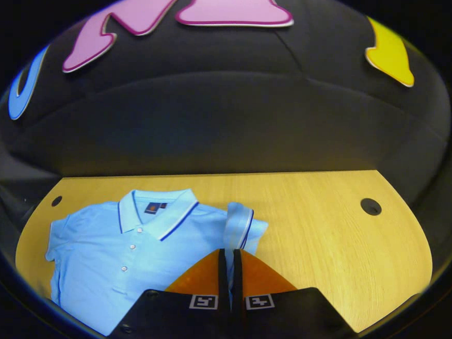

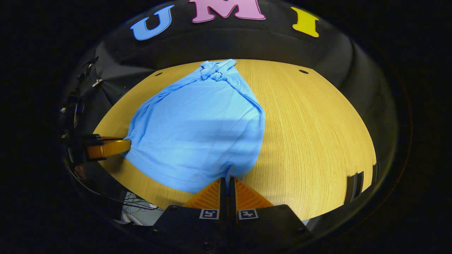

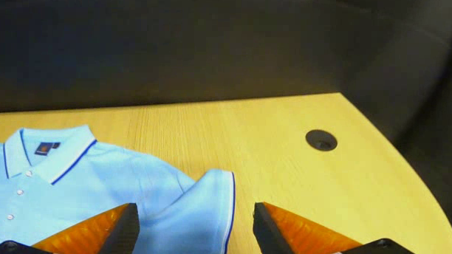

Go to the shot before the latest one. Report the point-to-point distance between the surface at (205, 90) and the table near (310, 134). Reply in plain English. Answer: roughly 0.277m
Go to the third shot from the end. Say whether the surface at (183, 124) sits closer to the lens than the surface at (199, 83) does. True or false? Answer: False
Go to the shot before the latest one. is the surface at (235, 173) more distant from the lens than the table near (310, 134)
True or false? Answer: False
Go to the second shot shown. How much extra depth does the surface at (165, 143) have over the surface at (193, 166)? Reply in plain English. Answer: 0.028m farther.
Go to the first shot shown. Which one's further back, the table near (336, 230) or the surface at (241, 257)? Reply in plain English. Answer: The table near (336, 230), I'd say.
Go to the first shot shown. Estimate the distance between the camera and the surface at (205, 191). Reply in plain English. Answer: The surface at (205, 191) sits about 0.331m away.
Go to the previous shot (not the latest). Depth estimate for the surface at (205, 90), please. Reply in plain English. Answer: 0.286m, roughly.
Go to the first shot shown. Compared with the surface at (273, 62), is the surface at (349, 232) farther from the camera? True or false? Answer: True
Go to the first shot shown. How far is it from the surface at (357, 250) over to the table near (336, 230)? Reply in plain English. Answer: ~0.060m
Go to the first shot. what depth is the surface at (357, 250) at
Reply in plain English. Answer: It's 0.170m away.
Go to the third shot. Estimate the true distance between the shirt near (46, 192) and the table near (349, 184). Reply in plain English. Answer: It comes to 0.408m.
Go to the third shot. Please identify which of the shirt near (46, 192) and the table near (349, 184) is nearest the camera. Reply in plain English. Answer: The shirt sits closer.
